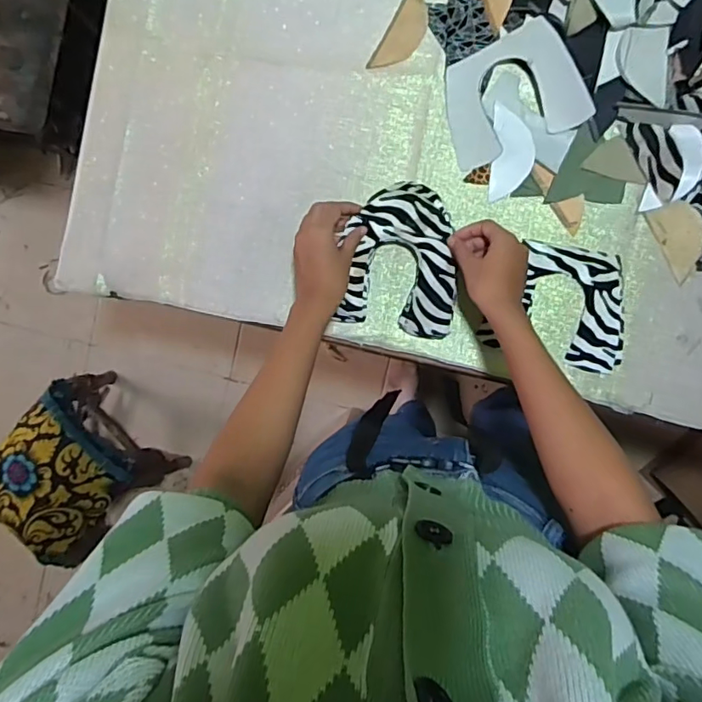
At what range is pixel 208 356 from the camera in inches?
57.07

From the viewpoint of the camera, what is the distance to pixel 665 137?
599 millimetres

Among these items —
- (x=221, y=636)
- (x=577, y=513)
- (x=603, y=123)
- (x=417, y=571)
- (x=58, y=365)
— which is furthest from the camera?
(x=58, y=365)

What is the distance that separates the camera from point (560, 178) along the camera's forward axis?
2.072ft

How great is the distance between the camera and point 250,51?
0.684 m

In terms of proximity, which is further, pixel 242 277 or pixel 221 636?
pixel 242 277

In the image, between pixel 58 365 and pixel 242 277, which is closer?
pixel 242 277

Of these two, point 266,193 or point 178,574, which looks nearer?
point 178,574

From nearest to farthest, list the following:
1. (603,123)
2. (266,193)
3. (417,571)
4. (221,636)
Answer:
(221,636) < (417,571) < (603,123) < (266,193)

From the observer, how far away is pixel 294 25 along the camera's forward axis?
67.2 centimetres

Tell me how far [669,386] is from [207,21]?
0.713 meters

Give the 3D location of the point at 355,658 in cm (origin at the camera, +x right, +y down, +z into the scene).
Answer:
(0.2, 13.9, 24.8)

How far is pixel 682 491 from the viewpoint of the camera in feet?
4.196

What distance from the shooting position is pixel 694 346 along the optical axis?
0.631m

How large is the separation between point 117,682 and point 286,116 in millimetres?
623

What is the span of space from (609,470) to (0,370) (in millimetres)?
1573

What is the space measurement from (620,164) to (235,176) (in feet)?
1.504

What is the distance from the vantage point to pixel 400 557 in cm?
29.7

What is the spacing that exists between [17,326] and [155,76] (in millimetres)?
1074

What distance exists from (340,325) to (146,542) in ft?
1.226

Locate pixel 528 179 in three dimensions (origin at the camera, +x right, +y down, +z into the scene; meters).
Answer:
(0.206, -0.200, 0.638)

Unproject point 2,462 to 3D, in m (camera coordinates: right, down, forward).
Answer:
(-0.716, 0.229, 1.123)

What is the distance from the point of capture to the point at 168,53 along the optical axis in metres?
0.692
